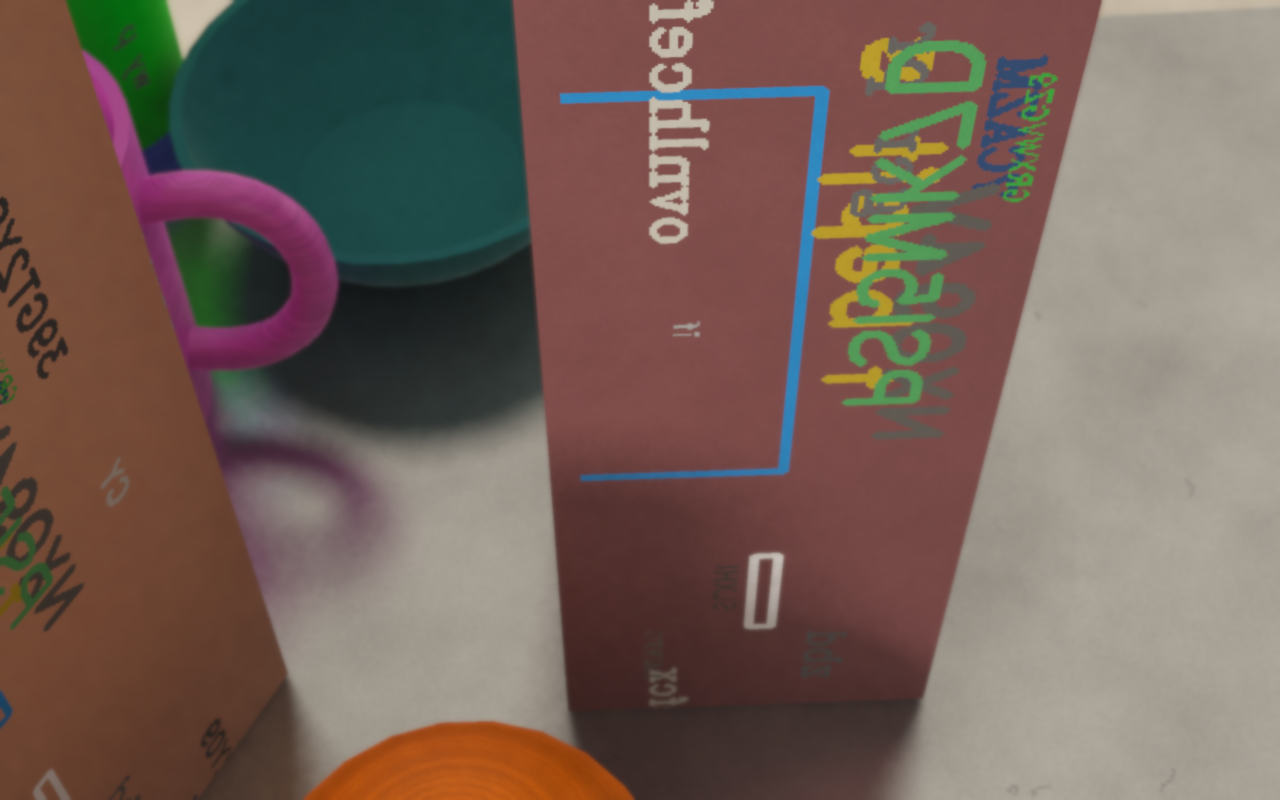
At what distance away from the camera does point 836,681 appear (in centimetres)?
39.2

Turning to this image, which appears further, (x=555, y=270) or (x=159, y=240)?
(x=159, y=240)

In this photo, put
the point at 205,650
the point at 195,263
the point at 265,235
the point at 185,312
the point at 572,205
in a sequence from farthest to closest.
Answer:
the point at 195,263
the point at 185,312
the point at 265,235
the point at 205,650
the point at 572,205

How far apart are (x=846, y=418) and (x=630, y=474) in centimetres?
4.0

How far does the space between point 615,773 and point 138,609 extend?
0.11 metres

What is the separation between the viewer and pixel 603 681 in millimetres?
388

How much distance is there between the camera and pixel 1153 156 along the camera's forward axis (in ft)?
1.63

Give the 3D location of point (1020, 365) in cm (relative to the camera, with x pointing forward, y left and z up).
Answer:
(45.5, -9.3, 0.8)

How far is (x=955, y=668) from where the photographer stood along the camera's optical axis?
0.41 meters

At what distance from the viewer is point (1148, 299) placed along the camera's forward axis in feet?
1.53

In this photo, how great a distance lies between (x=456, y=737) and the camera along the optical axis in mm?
327

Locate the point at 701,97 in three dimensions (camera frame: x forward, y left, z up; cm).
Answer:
(25.3, -0.8, 4.1)

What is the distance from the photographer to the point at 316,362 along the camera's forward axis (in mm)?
456

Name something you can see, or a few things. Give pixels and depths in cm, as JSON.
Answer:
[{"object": "bowl", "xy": [368, 127], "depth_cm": 49.8}]

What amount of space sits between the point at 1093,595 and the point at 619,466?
14.3 centimetres

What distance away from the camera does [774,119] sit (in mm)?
257

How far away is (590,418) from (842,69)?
0.09m

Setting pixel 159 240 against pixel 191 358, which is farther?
pixel 191 358
